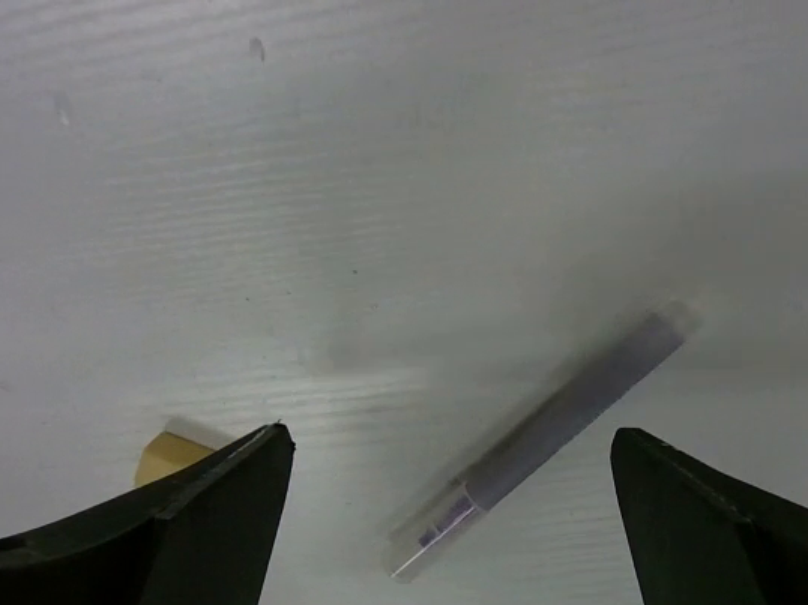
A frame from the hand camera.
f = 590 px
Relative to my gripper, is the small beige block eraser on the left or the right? left
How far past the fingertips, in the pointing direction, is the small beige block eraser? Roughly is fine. 1 cm
